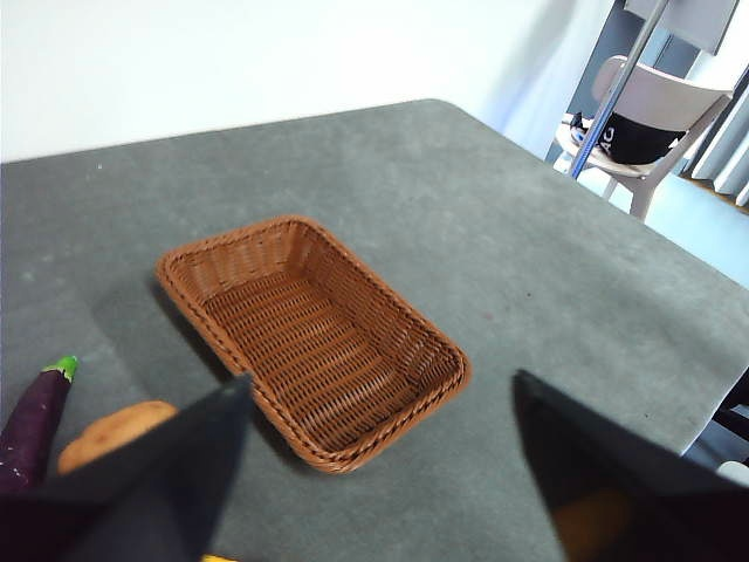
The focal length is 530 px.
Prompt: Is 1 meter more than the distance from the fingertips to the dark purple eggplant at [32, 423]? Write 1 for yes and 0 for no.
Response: 1

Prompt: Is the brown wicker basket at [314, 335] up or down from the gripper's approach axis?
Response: down

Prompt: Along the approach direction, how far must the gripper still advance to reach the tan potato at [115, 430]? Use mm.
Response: 216

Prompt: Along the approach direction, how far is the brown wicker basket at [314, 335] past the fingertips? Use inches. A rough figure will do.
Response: 16

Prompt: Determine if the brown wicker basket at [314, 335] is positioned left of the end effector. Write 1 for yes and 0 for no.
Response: 1

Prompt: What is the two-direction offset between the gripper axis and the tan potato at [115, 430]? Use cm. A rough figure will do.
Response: left 20 and down 17

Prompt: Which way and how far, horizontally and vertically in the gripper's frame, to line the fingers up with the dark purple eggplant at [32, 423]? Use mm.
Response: left 267 and down 171

